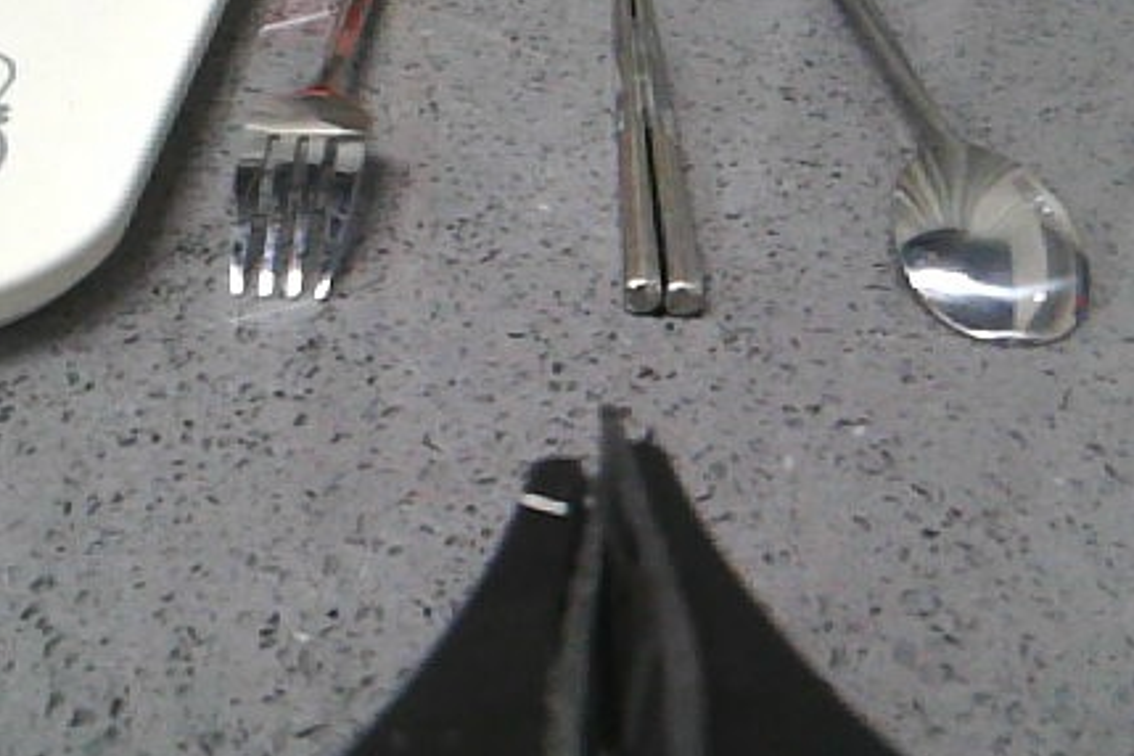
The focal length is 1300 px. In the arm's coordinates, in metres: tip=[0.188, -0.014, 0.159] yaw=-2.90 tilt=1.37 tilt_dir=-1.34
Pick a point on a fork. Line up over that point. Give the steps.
Fork: at (318, 125)
Going straight down, the gripper lands: below the picture
Error right in the picture ≈ -0.053 m
Error up in the picture ≈ 0.137 m
Picture right, in the arm's axes = (cos(yaw), sin(yaw)) = (cos(-2.90), sin(-2.90)) = (-0.971, -0.239)
Picture up, in the arm's axes = (-sin(yaw), cos(yaw)) = (0.239, -0.971)
Move = error right × picture right + error up × picture up = -0.053 × (-0.971, -0.239) + 0.137 × (0.239, -0.971) = (0.084, -0.120) m
Goal = tip + move = (0.188, -0.014) + (0.084, -0.120) = (0.272, -0.134) m
Distance to move = √(0.084² + (-0.120)²) = 0.146 m
Already lined up (within 0.02 m)? 0.146 ≥ 0.02, so no
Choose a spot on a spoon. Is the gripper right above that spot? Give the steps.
Spoon: at (945, 162)
Going straight down, the gripper lands: below the picture
Error right in the picture ≈ 0.077 m
Error up in the picture ≈ 0.160 m
Picture right, in the arm's axes = (cos(yaw), sin(yaw)) = (cos(-2.90), sin(-2.90)) = (-0.971, -0.239)
Picture up, in the arm's axes = (-sin(yaw), cos(yaw)) = (0.239, -0.971)
Move = error right × picture right + error up × picture up = 0.077 × (-0.971, -0.239) + 0.160 × (0.239, -0.971) = (-0.037, -0.174) m
Goal = tip + move = (0.188, -0.014) + (-0.037, -0.174) = (0.151, -0.188) m
Distance to move = √((-0.037)² + (-0.174)²) = 0.178 m
Lined up (within 0.02 m)? 0.178 ≥ 0.02, so no
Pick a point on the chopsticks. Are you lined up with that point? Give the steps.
Chopsticks: at (648, 125)
Going straight down, the gripper lands: below the picture
Error right in the picture ≈ 0.012 m
Error up in the picture ≈ 0.162 m
Picture right, in the arm's axes = (cos(yaw), sin(yaw)) = (cos(-2.90), sin(-2.90)) = (-0.971, -0.239)
Picture up, in the arm's axes = (-sin(yaw), cos(yaw)) = (0.239, -0.971)
Move = error right × picture right + error up × picture up = 0.012 × (-0.971, -0.239) + 0.162 × (0.239, -0.971) = (0.027, -0.160) m
Goal = tip + move = (0.188, -0.014) + (0.027, -0.160) = (0.215, -0.174) m
Distance to move = √(0.027² + (-0.160)²) = 0.162 m
Lined up (within 0.02 m)? 0.162 ≥ 0.02, so no
